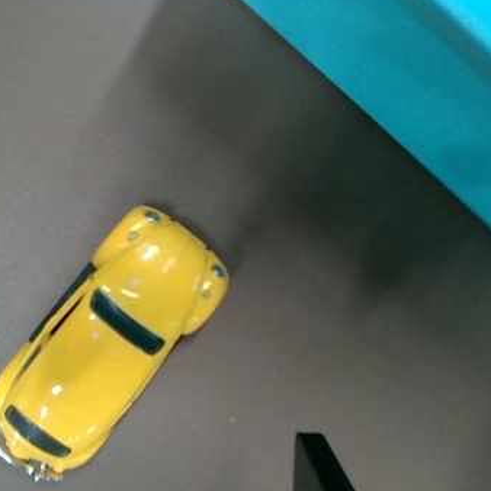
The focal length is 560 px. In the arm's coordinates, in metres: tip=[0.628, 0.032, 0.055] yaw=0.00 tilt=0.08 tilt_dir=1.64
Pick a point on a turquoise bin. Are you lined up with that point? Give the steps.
Turquoise bin: pixel (467, 13)
Going straight down, the gripper lands at: (141, 401)
Offset right in the image ~ 0.076 m
Offset up in the image ~ 0.109 m
Image right, in the arm's axes = (cos(yaw), sin(yaw)) = (cos(0.00), sin(0.00)) = (1.000, 0.000)
Image up, in the arm's axes = (-sin(yaw), cos(yaw)) = (0.000, 1.000)
Move = offset right * image right + offset up * image up = 0.076 * (1.000, 0.000) + 0.109 * (0.000, 1.000) = (0.076, 0.109) m
Target = tip + move = (0.628, 0.032) + (0.076, 0.109) = (0.704, 0.141) m
Length of the move = sqrt(0.076**2 + 0.109**2) = 0.133 m
Lined up (within 0.02 m)? 0.133 >= 0.02, so no
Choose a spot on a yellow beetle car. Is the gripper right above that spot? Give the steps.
Yellow beetle car: pixel (154, 282)
Going straight down, the gripper lands at: (141, 401)
Offset right in the image ~ 0.006 m
Offset up in the image ~ 0.044 m
Image right, in the arm's axes = (cos(yaw), sin(yaw)) = (cos(0.00), sin(0.00)) = (1.000, 0.000)
Image up, in the arm's axes = (-sin(yaw), cos(yaw)) = (0.000, 1.000)
Move = offset right * image right + offset up * image up = 0.006 * (1.000, 0.000) + 0.044 * (0.000, 1.000) = (0.006, 0.044) m
Target = tip + move = (0.628, 0.032) + (0.006, 0.044) = (0.634, 0.076) m
Length of the move = sqrt(0.006**2 + 0.044**2) = 0.044 m
Lined up (within 0.02 m)? 0.044 >= 0.02, so no
